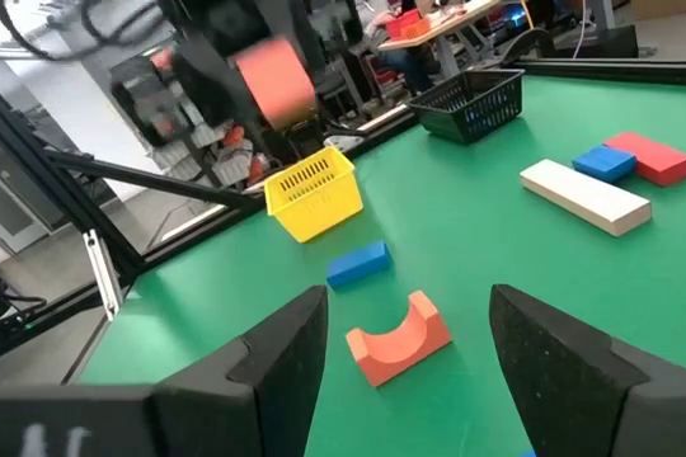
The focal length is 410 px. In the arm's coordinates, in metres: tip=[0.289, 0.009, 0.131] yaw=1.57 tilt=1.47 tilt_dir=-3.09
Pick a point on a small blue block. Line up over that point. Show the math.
Small blue block: pixel (356, 262)
Spot straight below the gripper: below the image
Error right in the image ≈ -0.082 m
Error up in the image ≈ 0.243 m
Image right, in the arm's axes = (cos(yaw), sin(yaw)) = (cos(1.57), sin(1.57)) = (0.001, 1.000)
Image up, in the arm's axes = (-sin(yaw), cos(yaw)) = (-1.000, 0.001)
Move = error right * image right + error up * image up = -0.082 * (0.001, 1.000) + 0.243 * (-1.000, 0.001) = (-0.243, -0.082) m
Target = tip + move = (0.289, 0.009) + (-0.243, -0.082) = (0.046, -0.073) m
Distance to move = sqrt((-0.243)^2 + (-0.082)^2) = 0.256 m
Lined up before the move (within 0.02 m)? 0.256 >= 0.02, so no
